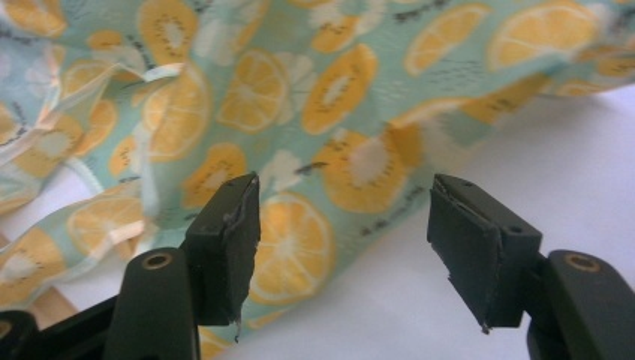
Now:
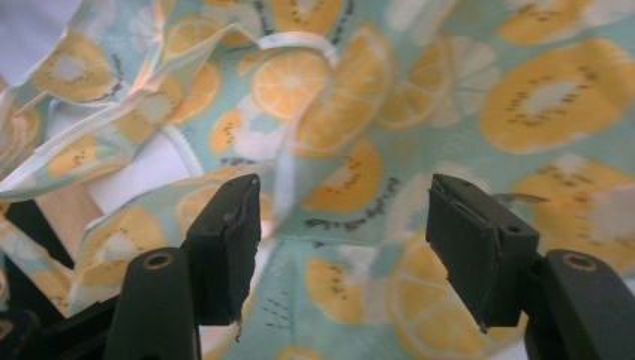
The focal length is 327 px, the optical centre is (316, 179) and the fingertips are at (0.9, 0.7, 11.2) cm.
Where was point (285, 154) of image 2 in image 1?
[145, 163]
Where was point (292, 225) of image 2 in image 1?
[167, 221]
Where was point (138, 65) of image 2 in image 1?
[38, 109]
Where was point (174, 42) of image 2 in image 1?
[71, 85]
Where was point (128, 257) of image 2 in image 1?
[28, 274]
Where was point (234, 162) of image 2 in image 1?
[129, 180]
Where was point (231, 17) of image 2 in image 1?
[118, 57]
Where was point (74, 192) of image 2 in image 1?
out of view
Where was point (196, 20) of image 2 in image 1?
[89, 63]
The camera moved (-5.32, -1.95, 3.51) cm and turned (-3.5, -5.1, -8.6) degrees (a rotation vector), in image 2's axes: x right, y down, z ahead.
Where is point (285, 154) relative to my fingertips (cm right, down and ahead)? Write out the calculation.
Same point in image 1: (145, 163)
Lens distortion: small
With the camera's turn undone = (145, 163) rotated by (3.5, 5.1, 8.6) degrees = (185, 122)
Disparity in x = 185 - 285 = -100 px
Pixels from centre = 185 - 316 = -131 px
Depth = (focal length · move right - pixels from centre · move ahead) / disparity = (327 · (-5.32) - (-131) · 3.51) / (-100) = (-1739.64 - (-459.81)) / (-100) = -1279.83 / (-100) = 12.8 cm
Right of the camera = (x - centre x) · depth / focal length = (285 - 316) · 12.8 / 327 = -1.2 cm
Down from the camera = (y - centre y) · depth / focal length = (154 - 179) · 12.8 / 327 = -1.0 cm
Offset = (right, down, depth) - fingertips = (-1.2, -1.0, 12.8) - (0.9, 0.7, 11.2) = (-2.1, -1.7, 1.6) cm
Is that point where the fingertips would close? no
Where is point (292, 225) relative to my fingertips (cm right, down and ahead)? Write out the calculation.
Same point in image 1: (167, 221)
Lens distortion: small
With the camera's turn undone = (167, 221) rotated by (3.5, 5.1, 8.6) degrees = (198, 180)
Disparity in x = 198 - 292 = -94 px
Pixels from centre = 198 - 316 = -118 px
Depth = (focal length · move right - pixels from centre · move ahead) / disparity = (327 · (-5.32) - (-118) · 3.51) / (-94) = (-1739.64 - (-414.18)) / (-94) = -1325.46 / (-94) = 14.1 cm
Right of the camera = (x - centre x) · depth / focal length = (292 - 316) · 14.1 / 327 = -1.0 cm
Down from the camera = (y - centre y) · depth / focal length = (225 - 179) · 14.1 / 327 = 2.0 cm
Offset = (right, down, depth) - fingertips = (-1.0, 2.0, 14.1) - (0.9, 0.7, 11.2) = (-1.9, 1.3, 2.9) cm
Is that point where the fingertips would close? no
